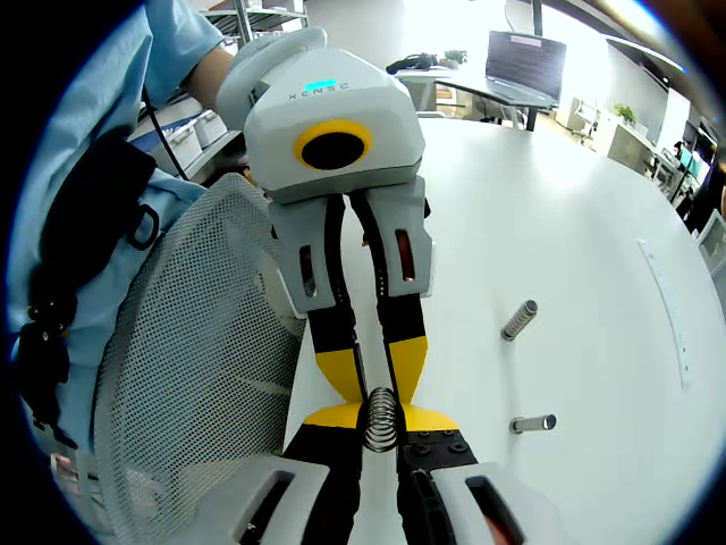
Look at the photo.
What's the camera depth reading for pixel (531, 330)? Roughly 20.9 centimetres.
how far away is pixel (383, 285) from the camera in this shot Roughly 12.7 centimetres.
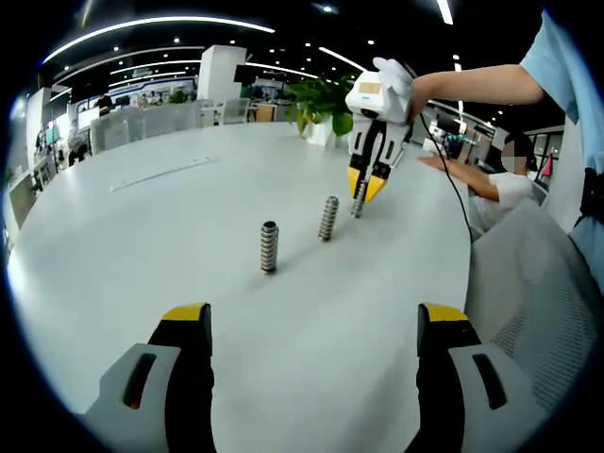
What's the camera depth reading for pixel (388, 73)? Roughly 16.1 centimetres.
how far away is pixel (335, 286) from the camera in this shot Roughly 19.7 centimetres.
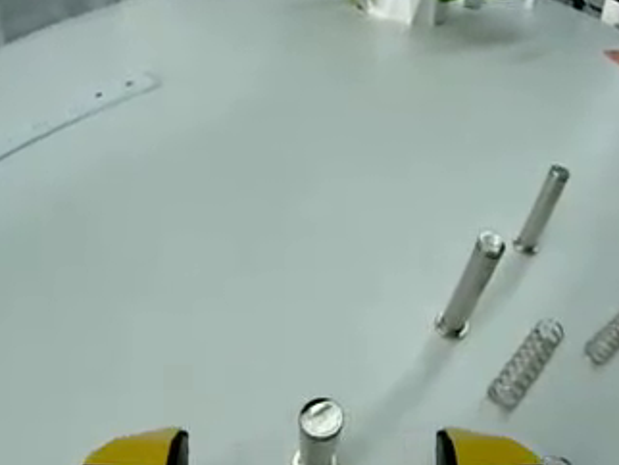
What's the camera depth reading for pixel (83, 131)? Roughly 32.0 centimetres.
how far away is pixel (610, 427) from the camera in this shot Roughly 14.1 centimetres.
